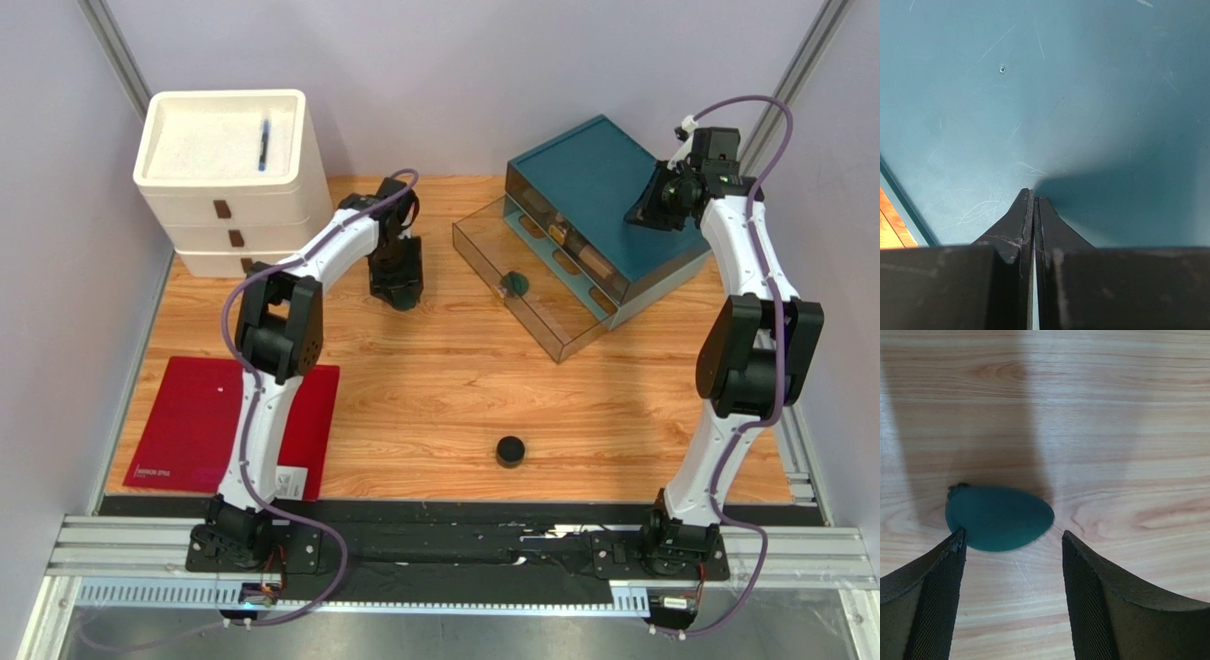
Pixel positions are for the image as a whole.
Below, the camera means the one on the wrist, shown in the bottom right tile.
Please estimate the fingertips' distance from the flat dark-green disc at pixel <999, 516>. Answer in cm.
1.4 centimeters
